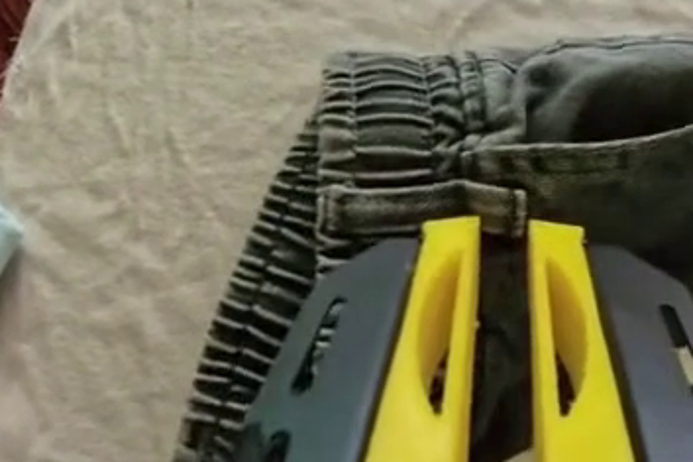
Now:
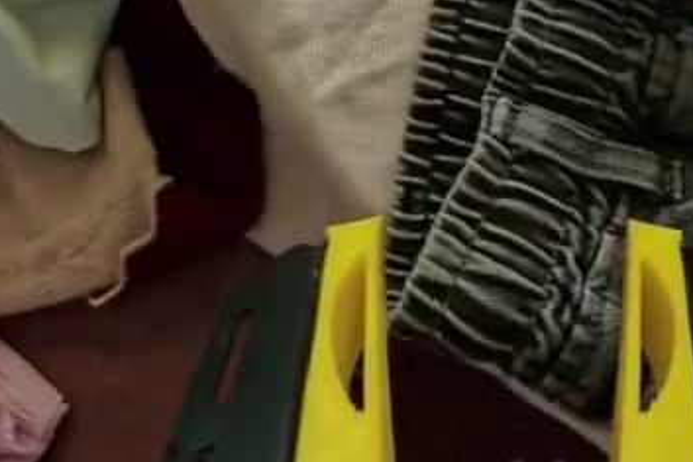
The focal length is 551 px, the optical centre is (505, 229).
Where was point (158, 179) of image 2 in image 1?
out of view
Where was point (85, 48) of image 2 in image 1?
out of view
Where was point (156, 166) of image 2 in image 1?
out of view
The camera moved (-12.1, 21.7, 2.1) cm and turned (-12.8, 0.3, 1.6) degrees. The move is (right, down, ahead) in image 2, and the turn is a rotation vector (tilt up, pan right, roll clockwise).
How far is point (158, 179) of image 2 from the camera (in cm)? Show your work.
Same point in image 1: out of view, so can't triangulate
Estimated depth ~ 22.3 cm
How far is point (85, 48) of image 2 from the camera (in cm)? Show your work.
Same point in image 1: out of view, so can't triangulate
Estimated depth ~ 20.6 cm
